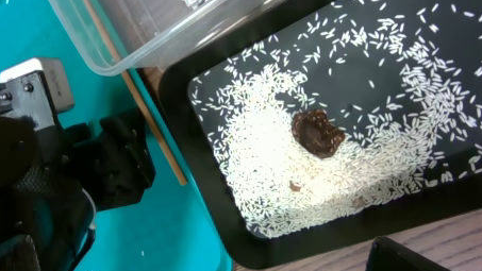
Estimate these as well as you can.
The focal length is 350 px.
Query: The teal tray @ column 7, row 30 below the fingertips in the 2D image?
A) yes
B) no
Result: B) no
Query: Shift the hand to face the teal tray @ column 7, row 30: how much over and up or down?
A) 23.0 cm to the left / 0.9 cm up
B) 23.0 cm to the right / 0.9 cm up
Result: A) 23.0 cm to the left / 0.9 cm up
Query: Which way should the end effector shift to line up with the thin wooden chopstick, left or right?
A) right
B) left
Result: B) left
